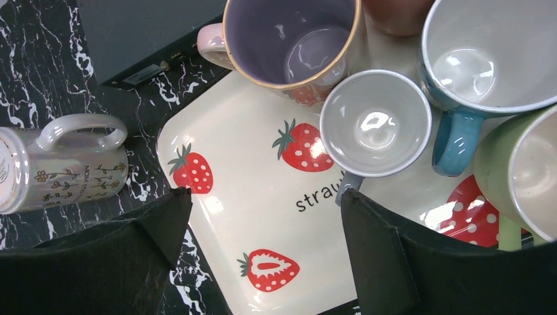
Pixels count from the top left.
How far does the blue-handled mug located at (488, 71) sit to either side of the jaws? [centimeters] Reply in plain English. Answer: The left-right offset of the blue-handled mug located at (488, 71) with respect to the end effector is 18 cm to the right.
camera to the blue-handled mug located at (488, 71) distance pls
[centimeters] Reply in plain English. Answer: The camera sees the blue-handled mug located at (488, 71) at a depth of 23 cm.
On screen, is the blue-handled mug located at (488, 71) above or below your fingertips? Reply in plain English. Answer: The blue-handled mug located at (488, 71) appears above the fingertips in the camera image.
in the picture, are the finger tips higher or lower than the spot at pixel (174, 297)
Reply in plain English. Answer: The finger tips are higher in the picture.
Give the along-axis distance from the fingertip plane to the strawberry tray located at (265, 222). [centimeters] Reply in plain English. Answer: Along the gripper's pointing direction, the strawberry tray located at (265, 222) lies ahead of the fingertips by 6 cm.
